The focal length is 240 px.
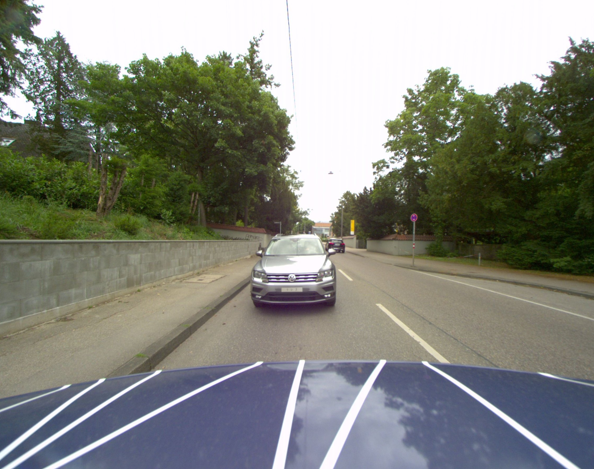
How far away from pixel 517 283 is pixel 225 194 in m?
17.3

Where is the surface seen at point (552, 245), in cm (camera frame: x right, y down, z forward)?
(1244, 54, 1131)

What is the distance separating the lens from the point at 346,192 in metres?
61.4

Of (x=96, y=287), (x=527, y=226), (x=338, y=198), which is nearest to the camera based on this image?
(x=96, y=287)

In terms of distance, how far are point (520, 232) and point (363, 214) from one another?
1591cm

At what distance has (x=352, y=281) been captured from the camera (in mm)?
8733

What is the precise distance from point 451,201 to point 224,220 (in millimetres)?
19232

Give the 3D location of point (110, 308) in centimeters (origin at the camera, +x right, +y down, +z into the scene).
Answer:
(-376, 150, 490)

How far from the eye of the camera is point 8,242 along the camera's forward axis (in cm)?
417

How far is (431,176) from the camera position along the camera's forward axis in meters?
13.6

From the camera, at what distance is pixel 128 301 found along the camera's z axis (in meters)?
5.44

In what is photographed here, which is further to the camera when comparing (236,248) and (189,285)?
(236,248)

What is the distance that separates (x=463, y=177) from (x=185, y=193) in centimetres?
1461

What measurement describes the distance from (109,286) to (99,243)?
239cm

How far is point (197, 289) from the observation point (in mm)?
6939

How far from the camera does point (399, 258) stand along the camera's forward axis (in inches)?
774

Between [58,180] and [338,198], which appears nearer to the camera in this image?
[58,180]

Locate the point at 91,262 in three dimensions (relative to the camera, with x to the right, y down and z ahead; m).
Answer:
(-3.79, 0.52, 4.53)

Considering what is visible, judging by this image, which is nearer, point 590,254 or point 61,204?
point 61,204

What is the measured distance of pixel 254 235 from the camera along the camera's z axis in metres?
23.4

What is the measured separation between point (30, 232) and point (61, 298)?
2.58 m

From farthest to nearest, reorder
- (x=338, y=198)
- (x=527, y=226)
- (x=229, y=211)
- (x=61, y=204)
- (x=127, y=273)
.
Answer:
(x=338, y=198)
(x=229, y=211)
(x=527, y=226)
(x=61, y=204)
(x=127, y=273)

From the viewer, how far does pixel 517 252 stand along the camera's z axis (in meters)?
12.2
